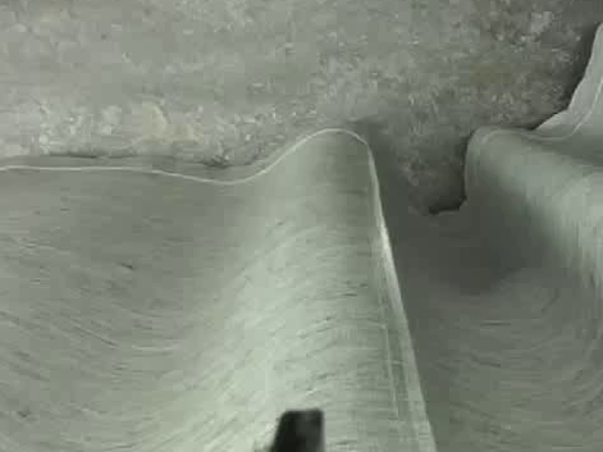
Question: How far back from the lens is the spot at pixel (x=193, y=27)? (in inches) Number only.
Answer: 50.4

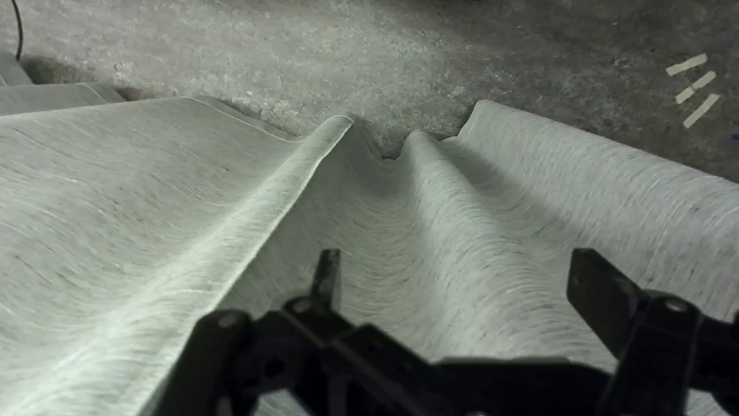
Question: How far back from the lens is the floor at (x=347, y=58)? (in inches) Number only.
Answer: 47.7

